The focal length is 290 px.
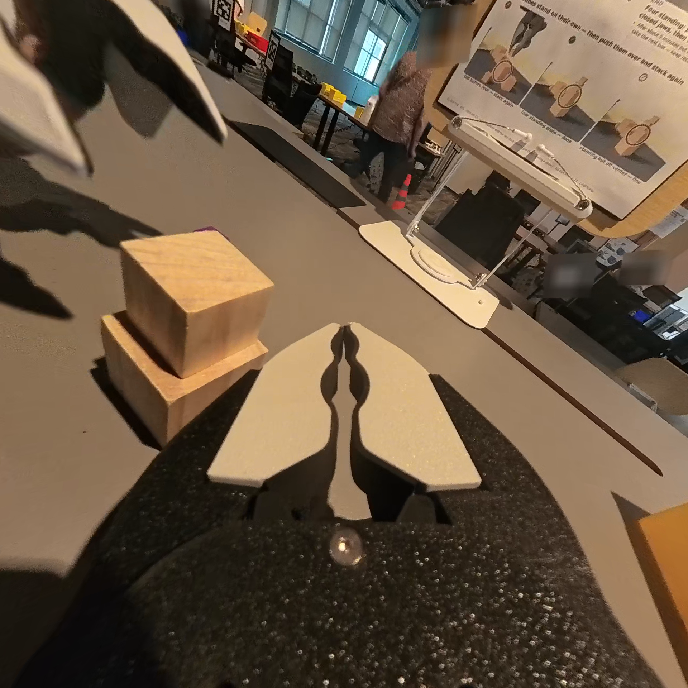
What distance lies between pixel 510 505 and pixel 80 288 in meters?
0.24

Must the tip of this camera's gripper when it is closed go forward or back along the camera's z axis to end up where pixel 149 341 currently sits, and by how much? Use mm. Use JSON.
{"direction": "back", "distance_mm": 22}

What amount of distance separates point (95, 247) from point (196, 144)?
0.26m

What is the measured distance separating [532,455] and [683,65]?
428mm

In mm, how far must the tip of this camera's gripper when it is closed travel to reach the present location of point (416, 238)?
398

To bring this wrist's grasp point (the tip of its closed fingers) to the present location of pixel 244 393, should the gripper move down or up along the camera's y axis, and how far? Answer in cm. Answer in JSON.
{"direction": "down", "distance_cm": 2.5}

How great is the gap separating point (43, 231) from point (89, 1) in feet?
0.46

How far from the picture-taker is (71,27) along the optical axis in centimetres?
12.8

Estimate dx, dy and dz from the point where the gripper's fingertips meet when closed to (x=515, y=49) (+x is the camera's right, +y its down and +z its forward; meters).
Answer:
(0.208, -0.345, 0.206)

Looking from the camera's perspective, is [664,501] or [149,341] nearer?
[149,341]

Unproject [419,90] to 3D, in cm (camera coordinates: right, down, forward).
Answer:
(64.4, -216.7, 246.4)

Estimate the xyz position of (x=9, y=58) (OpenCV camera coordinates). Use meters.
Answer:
(-0.102, -0.087, 0.088)

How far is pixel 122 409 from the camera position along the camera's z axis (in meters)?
0.15

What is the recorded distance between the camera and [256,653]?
38 mm

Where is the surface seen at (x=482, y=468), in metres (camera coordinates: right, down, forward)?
(0.031, 0.028, 0.065)

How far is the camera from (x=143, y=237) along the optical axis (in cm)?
23.0

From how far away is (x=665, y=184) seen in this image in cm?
32.2

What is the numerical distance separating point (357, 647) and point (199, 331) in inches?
3.73

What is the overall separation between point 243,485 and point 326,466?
0.02 m

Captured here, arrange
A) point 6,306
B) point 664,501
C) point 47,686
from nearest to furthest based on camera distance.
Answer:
1. point 47,686
2. point 6,306
3. point 664,501

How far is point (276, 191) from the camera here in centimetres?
38.7

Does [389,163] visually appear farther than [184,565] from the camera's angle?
Yes

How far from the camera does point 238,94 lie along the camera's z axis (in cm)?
62.1

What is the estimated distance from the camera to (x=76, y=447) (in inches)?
5.09

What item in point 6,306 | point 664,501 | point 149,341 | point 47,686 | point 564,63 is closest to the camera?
point 47,686

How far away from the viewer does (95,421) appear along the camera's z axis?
0.14 meters

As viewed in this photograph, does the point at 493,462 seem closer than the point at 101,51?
Yes
